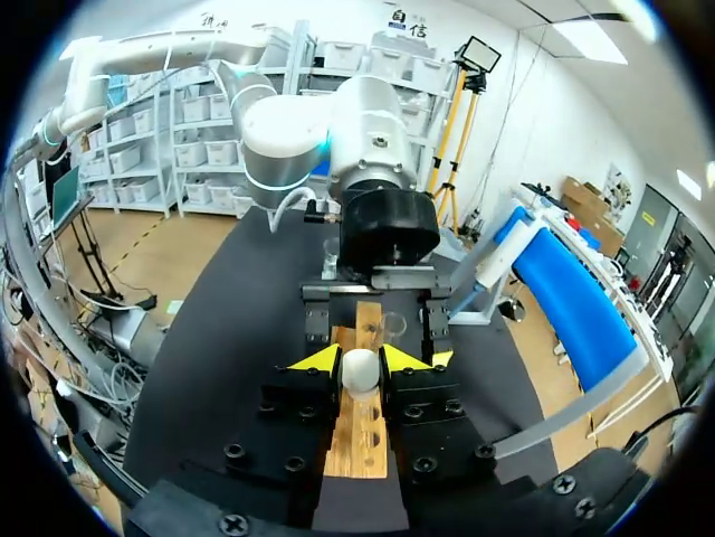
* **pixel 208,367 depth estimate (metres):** 0.3
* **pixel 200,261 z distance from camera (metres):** 1.5
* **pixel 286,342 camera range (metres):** 0.4
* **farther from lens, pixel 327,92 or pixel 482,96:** pixel 482,96
